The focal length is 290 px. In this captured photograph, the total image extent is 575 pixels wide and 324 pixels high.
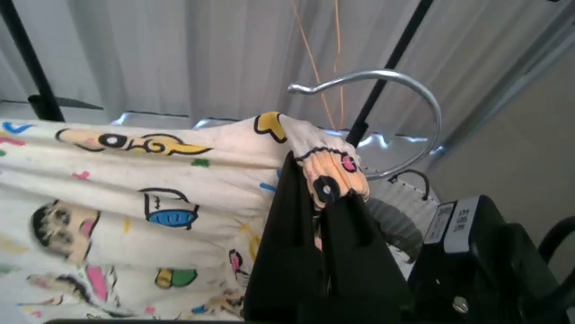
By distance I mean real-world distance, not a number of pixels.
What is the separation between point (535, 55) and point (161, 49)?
177.5 centimetres

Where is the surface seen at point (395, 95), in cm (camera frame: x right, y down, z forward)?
(61.9, -38.2, 163.8)

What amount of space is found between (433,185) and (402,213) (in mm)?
714

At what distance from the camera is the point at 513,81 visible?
4.995 ft

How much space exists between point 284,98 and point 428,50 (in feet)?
2.48

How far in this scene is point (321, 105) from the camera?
5.508 ft

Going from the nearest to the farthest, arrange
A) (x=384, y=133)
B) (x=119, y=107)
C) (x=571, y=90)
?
(x=571, y=90) < (x=119, y=107) < (x=384, y=133)

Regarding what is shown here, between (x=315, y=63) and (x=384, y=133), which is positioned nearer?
(x=315, y=63)

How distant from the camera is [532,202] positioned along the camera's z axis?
1250 mm

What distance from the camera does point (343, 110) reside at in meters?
1.73

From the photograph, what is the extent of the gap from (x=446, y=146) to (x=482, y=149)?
0.37 meters

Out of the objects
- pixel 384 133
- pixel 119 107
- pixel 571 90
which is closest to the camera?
pixel 571 90

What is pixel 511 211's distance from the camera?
1.32m

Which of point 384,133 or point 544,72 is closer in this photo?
point 544,72

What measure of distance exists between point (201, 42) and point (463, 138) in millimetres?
1463

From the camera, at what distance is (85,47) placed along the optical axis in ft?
4.03

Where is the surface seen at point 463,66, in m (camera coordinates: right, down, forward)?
(0.939, -0.518, 1.532)

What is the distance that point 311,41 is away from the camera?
1332 millimetres

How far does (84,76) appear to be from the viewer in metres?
1.38

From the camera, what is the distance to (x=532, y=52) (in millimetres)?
1437

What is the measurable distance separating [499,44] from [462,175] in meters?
0.69

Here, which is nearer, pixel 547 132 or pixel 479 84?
pixel 547 132

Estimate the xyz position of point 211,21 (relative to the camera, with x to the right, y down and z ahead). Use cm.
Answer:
(-32.0, -61.4, 124.7)
